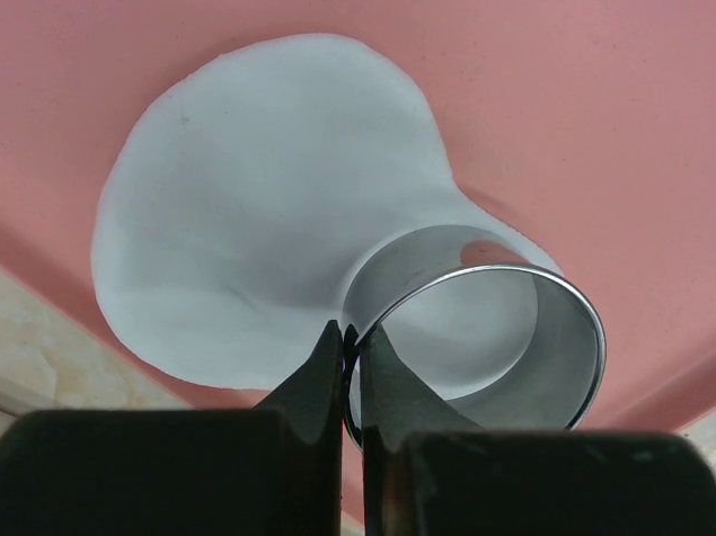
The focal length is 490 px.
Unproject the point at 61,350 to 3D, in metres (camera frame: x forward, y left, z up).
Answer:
(0.182, 0.112, -0.031)

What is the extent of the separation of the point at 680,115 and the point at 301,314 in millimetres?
126

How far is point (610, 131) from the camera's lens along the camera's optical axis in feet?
0.45

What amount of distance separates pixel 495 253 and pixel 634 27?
0.07 meters

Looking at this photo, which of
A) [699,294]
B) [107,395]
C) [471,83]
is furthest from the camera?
[107,395]

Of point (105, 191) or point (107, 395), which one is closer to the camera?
point (105, 191)

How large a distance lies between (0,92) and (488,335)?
0.557ft

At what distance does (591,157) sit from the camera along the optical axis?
0.14m

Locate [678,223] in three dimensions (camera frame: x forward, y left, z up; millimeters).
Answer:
(148, -98, 14)

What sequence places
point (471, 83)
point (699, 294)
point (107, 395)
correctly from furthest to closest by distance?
point (107, 395) → point (699, 294) → point (471, 83)

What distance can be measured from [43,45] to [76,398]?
129 mm

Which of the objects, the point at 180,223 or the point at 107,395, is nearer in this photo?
the point at 180,223

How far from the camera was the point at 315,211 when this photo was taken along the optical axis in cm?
14.4

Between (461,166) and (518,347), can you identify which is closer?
(461,166)

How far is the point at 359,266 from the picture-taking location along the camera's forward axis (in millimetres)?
154

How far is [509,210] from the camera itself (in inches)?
5.89

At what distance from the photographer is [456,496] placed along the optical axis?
31 millimetres

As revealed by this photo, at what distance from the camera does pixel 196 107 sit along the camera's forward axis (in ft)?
0.43

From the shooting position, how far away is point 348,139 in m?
0.14

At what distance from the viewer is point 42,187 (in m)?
0.15

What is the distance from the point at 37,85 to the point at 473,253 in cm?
13.5

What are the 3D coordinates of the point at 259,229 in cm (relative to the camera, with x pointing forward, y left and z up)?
(14.4, 2.9, 1.1)

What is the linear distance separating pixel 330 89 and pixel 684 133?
101mm
